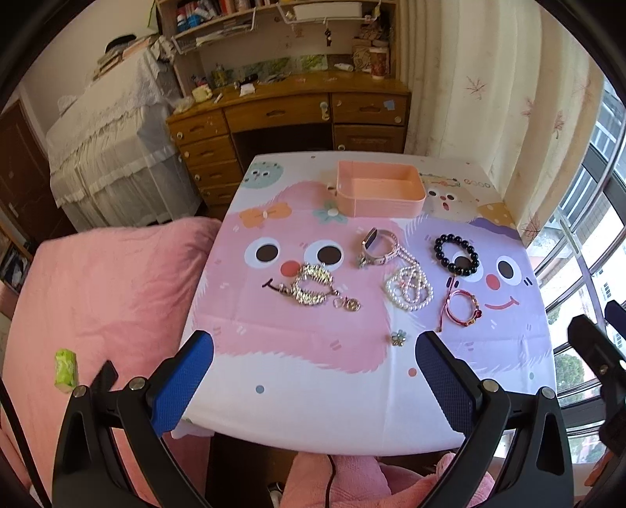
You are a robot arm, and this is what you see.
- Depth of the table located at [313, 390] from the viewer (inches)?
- ~11.6 in
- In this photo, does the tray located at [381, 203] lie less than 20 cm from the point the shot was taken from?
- Nope
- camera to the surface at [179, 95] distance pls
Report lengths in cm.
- ~98.6 cm
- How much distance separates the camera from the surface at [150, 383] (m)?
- ~0.064 m
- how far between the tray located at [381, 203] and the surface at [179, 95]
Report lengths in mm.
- ~1380 mm
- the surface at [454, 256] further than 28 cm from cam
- Yep
